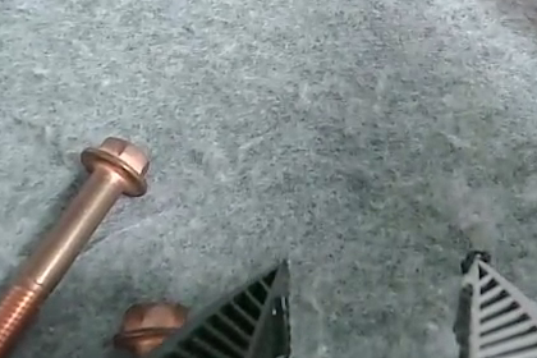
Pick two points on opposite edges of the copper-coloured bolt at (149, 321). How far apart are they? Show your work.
Real size ≈ 1.6 cm
Edges: (120, 346), (171, 303)
Apparent size = √((171 - 120)² + (346 - 303)²) = 67 px
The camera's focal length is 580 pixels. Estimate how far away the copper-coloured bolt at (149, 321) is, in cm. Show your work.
Distance from the camera = focal length · real size / apparent size = 580 · 1.6 / 67 = 13.9 cm
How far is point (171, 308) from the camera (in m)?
0.147
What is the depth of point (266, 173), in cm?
19.0
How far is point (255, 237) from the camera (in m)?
0.177
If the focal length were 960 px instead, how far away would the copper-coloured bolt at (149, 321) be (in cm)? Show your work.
Distance from the camera = focal length · real size / apparent size = 960 · 1.6 / 67 = 22.9 cm
